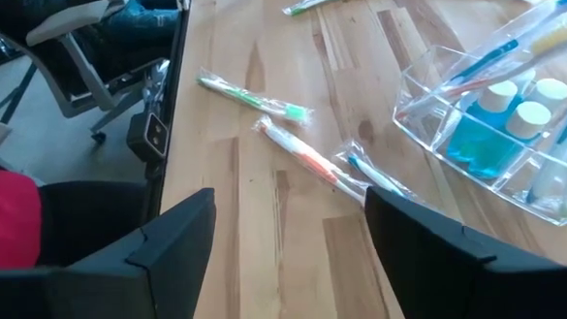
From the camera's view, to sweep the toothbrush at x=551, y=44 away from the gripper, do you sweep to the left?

No

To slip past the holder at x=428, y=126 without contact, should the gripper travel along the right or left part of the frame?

Left

